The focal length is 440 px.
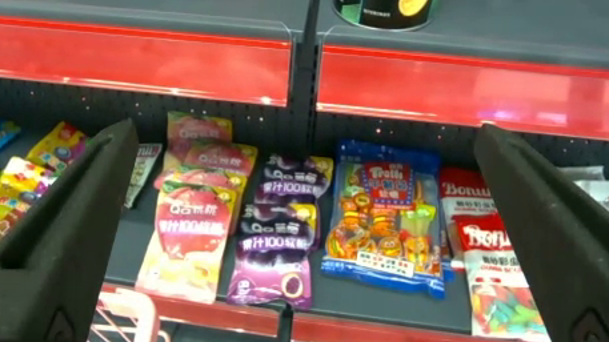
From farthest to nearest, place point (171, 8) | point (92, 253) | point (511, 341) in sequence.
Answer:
point (511, 341), point (171, 8), point (92, 253)

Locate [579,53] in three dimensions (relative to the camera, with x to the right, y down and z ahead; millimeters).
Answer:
(151, -65, 247)

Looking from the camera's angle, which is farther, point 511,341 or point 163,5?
point 511,341

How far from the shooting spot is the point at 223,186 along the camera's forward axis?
25.28 inches

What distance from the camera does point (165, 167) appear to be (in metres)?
0.672

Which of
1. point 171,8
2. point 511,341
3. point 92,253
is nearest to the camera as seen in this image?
point 92,253

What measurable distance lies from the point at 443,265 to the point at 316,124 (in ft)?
0.920

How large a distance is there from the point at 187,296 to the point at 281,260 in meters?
0.133

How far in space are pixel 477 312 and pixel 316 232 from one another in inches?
9.08

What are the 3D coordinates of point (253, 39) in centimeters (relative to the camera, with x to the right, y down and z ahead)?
(-3.1, -7.8, 25.5)

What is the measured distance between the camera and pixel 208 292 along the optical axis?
1.866 feet

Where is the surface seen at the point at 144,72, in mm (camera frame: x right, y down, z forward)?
(-102, -62, 266)

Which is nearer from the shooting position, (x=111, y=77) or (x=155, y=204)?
(x=111, y=77)

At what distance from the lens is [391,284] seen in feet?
1.902

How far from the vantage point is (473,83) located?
0.253 metres

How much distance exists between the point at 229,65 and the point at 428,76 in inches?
4.59

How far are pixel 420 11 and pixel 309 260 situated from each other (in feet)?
1.368

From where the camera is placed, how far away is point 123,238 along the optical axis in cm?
61.8

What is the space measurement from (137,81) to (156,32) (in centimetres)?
3.4

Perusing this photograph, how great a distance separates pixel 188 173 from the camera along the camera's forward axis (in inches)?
25.95

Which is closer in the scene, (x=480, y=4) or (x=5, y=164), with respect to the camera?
(x=480, y=4)

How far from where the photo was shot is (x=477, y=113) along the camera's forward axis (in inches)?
10.22

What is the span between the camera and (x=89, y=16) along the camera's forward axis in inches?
10.12
